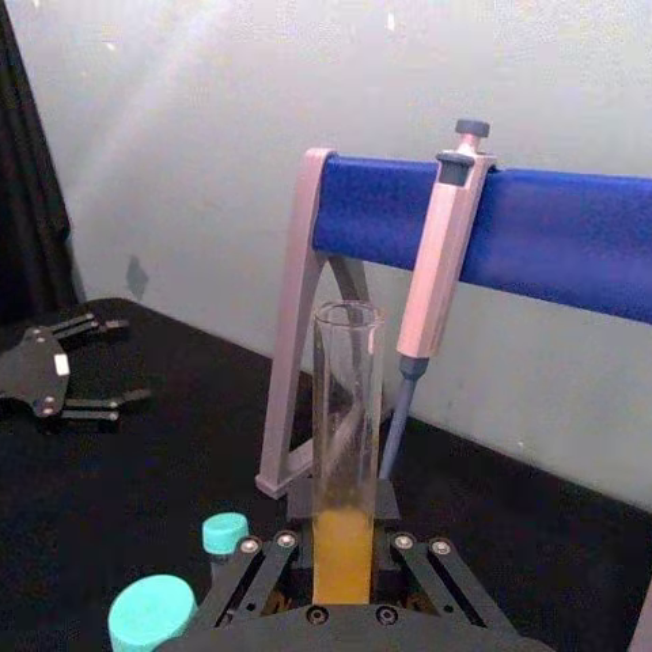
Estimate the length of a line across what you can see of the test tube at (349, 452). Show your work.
Actual size ≈ 1.5 cm
Endpoints: (314, 452), (377, 453)
Size in the image = √((377 - 314)² + (453 - 452)²) = 63 px
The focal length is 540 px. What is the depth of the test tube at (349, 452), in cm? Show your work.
Depth = focal length · actual size / size in the image = 540 · 1.5 / 63 = 12.9 cm
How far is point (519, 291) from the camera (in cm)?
29.8
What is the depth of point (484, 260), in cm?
30.8
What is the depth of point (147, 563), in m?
0.38
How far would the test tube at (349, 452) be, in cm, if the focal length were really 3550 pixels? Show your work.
Depth = focal length · actual size / size in the image = 3550 · 1.5 / 63 = 84.5 cm
